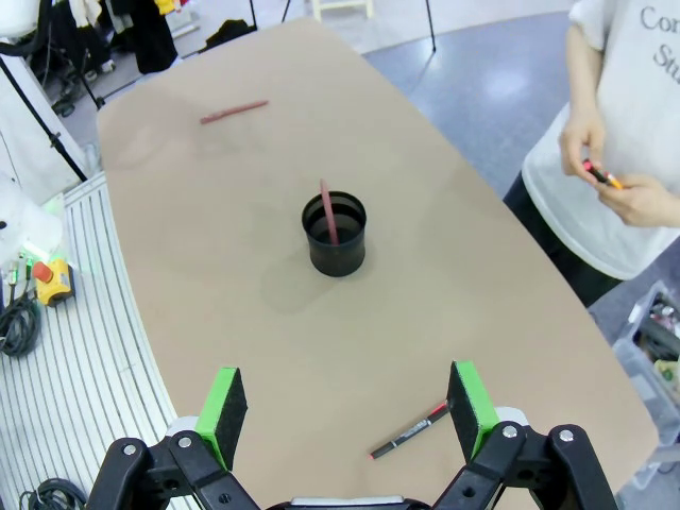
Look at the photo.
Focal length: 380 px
From the camera's viewpoint, the closer of the surface at x=495, y=412 and the surface at x=434, y=473 is the surface at x=495, y=412.
The marker at x=411, y=432 and the surface at x=434, y=473 sit about 6.4 centimeters from each other.
The depth at the marker at x=411, y=432 is 45.4 centimeters.
